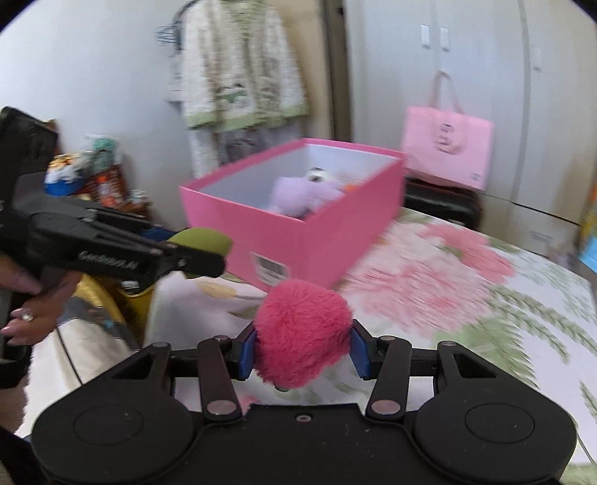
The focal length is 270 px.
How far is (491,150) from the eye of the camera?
2.551 feet

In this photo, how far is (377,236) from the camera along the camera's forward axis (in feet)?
1.28

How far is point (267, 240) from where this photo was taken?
0.26 metres

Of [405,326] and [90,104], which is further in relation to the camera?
[90,104]

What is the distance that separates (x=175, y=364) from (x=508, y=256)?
443 mm

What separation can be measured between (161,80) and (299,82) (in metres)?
0.80

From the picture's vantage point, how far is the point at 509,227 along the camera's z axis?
0.87 metres

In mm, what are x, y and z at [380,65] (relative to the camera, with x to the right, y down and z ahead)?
(289, -747, 823)

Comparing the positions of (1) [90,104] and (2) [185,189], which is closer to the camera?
(2) [185,189]

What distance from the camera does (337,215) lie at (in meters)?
0.26

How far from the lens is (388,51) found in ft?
2.54

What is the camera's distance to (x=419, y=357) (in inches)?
3.34

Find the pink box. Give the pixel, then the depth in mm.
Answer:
(299, 231), 228 mm

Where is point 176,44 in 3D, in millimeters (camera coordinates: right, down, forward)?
(-672, -1157, 1008)

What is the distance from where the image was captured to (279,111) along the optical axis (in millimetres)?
1075

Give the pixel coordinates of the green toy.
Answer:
(202, 239)

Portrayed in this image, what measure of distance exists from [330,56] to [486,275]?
1.20 meters

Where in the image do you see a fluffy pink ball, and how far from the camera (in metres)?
(303,332), 0.115 metres

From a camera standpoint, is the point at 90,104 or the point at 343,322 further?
the point at 90,104

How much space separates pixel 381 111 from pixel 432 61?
0.30 m
